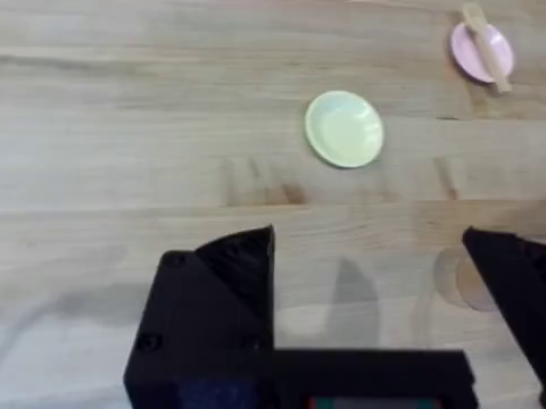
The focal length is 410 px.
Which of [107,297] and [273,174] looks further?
[273,174]

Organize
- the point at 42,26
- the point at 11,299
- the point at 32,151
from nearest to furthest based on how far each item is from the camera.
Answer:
the point at 11,299, the point at 32,151, the point at 42,26

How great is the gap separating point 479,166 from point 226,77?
28.0 centimetres

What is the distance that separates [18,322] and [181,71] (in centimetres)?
24.6

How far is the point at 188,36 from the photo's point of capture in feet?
1.29

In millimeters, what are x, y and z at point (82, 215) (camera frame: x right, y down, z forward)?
(-151, 9, 331)

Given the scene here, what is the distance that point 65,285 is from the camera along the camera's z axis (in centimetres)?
31.5

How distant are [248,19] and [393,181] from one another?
216mm

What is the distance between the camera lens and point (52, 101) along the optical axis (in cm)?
34.8

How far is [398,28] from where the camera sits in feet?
1.51

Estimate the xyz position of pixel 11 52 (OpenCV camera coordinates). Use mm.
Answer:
(-218, -127, 350)

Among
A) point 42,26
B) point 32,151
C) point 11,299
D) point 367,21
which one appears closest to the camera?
point 11,299

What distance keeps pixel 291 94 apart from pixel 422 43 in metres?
0.18

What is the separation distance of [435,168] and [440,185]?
1.9cm

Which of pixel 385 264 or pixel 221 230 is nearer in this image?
pixel 221 230

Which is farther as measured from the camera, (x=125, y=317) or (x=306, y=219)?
(x=306, y=219)

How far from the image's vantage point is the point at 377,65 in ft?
1.45

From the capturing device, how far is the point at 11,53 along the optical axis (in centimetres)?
35.0

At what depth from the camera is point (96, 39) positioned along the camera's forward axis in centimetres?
37.2

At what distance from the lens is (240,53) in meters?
0.40

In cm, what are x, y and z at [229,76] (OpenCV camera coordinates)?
(-4.1, -12.1, 39.5)

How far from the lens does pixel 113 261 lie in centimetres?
32.8

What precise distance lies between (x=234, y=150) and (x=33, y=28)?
0.20 metres
